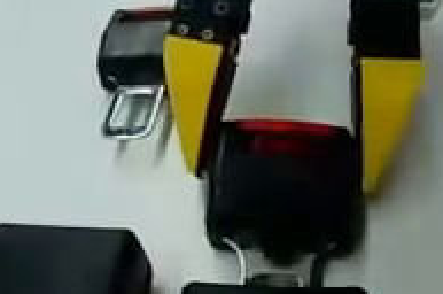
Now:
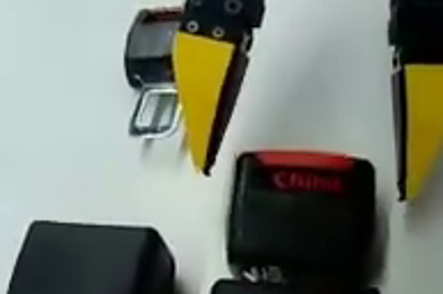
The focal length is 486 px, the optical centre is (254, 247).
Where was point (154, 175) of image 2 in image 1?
[129, 177]
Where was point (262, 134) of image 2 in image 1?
hidden
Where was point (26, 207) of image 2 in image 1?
out of view
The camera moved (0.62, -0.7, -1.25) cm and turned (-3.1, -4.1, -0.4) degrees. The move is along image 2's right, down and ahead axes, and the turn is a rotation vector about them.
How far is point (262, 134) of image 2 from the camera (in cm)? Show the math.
Same point in image 1: hidden, so can't triangulate
Depth by eye: about 22.3 cm
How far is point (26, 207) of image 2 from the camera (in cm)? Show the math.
Same point in image 1: out of view, so can't triangulate
Depth by eye: about 21.0 cm
